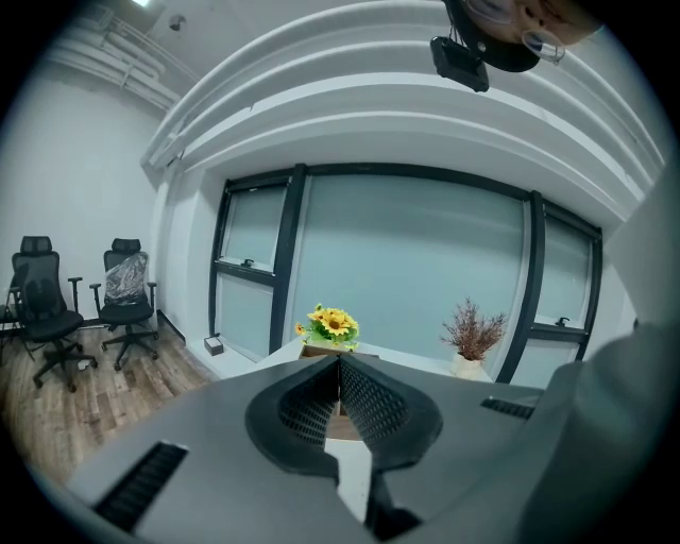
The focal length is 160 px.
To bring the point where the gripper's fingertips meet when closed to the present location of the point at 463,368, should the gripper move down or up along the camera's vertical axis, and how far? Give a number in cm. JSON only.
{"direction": "down", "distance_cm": 27.7}

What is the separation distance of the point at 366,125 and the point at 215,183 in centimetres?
145.8

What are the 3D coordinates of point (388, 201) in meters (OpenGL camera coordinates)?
(0.311, 0.458, -0.951)

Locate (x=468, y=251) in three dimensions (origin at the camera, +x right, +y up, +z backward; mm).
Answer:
(771, 131, -809)

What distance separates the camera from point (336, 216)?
105.8cm

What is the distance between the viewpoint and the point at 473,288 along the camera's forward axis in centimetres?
80.2

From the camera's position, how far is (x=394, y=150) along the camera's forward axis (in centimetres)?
75.8

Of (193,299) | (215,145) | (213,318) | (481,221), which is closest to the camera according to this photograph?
(481,221)

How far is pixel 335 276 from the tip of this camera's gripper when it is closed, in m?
0.962

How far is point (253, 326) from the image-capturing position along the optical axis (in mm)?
1316

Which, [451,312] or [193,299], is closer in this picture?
[451,312]

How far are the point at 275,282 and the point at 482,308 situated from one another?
1.393 metres

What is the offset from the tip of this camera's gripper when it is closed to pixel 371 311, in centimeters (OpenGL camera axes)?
(19.6, -19.5, -89.0)

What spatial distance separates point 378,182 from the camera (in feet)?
3.161

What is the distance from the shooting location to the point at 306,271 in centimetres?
113.6

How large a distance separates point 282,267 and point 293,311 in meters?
0.353

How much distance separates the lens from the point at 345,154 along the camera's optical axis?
2.892ft

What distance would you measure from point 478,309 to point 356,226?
937 mm

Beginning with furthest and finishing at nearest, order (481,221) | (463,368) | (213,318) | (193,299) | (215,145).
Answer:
(213,318) > (193,299) > (215,145) > (481,221) > (463,368)

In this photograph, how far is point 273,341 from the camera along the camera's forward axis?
1.149 meters

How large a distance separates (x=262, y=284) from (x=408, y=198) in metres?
1.221

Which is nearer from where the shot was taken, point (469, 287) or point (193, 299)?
point (469, 287)

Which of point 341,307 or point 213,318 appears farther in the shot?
point 213,318

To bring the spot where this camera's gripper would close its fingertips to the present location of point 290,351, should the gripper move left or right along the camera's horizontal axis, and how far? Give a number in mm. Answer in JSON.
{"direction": "left", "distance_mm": 180}

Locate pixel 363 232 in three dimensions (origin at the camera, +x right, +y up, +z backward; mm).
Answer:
(156, 262, -1004)

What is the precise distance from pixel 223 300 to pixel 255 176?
1250mm

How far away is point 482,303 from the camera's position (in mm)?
782
